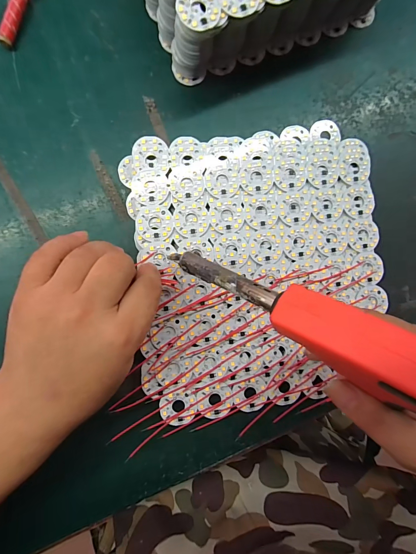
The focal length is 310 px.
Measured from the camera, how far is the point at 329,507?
0.253 meters

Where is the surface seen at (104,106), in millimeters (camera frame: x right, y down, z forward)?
(-92, -152, 273)

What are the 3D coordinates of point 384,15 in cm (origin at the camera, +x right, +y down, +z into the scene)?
(17.9, -26.4, 31.0)

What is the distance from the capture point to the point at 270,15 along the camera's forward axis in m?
0.255

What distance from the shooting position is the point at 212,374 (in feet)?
0.849

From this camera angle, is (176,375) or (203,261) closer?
(203,261)

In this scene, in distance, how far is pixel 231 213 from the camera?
0.868 feet

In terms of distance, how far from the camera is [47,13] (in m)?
0.270

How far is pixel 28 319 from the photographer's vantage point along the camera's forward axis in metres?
0.177

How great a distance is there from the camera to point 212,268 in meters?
0.205

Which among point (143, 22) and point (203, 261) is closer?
point (203, 261)

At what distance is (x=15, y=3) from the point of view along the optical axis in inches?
10.06

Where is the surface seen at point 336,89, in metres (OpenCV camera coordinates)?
(0.127, -0.186, 0.304)

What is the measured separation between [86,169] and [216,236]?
5.10 inches

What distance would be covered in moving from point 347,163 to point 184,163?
14.9 centimetres

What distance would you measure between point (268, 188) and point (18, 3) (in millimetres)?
261

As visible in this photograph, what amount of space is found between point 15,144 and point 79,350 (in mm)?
202

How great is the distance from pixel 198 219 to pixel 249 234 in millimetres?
47

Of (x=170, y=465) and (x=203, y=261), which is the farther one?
(x=170, y=465)

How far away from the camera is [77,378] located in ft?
0.580

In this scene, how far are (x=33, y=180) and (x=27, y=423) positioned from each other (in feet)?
0.638
